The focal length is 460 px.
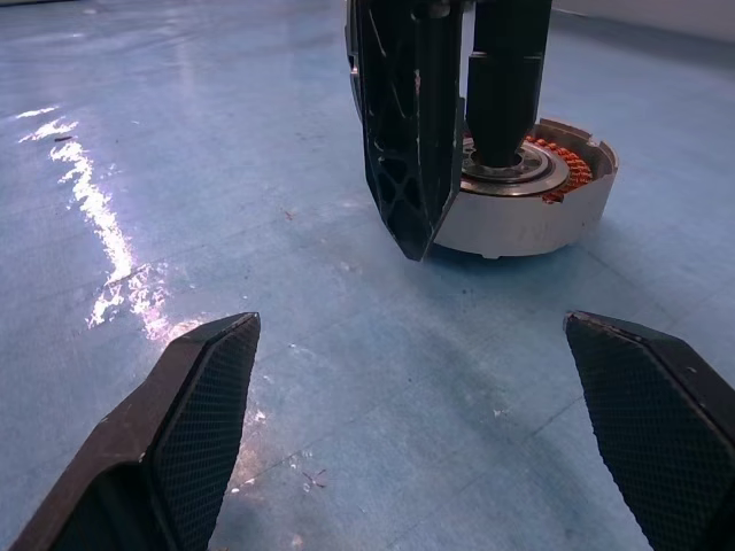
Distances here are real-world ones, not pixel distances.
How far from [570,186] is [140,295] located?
0.171 meters

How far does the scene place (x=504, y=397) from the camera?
138 millimetres

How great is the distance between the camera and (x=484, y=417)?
0.133 m

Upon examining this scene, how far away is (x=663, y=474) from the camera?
7.0 cm

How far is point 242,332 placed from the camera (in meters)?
0.093

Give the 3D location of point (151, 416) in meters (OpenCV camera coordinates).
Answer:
(-0.030, 0.020, 0.063)

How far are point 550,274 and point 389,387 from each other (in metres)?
0.085

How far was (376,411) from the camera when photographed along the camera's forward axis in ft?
0.443

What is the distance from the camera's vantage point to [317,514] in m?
0.112

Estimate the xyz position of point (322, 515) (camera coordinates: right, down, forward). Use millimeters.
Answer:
(-10, 59, 112)

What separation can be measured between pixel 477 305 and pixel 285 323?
2.77 inches

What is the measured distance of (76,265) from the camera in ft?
0.602

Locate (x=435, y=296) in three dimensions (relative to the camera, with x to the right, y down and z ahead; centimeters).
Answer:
(2.8, 0.7, 17.2)

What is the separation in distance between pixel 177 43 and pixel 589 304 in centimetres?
46.7

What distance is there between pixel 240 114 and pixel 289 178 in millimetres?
98

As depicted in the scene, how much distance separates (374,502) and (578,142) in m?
0.178

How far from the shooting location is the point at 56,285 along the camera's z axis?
6.86 inches

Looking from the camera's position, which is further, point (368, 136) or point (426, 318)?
point (426, 318)

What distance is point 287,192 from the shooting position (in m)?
0.226

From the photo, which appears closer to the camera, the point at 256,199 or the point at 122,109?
the point at 256,199

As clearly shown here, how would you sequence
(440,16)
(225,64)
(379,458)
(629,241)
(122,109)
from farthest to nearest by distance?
(225,64)
(122,109)
(629,241)
(379,458)
(440,16)

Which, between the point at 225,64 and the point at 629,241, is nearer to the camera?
the point at 629,241

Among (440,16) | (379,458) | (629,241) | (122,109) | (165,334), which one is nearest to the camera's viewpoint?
(440,16)
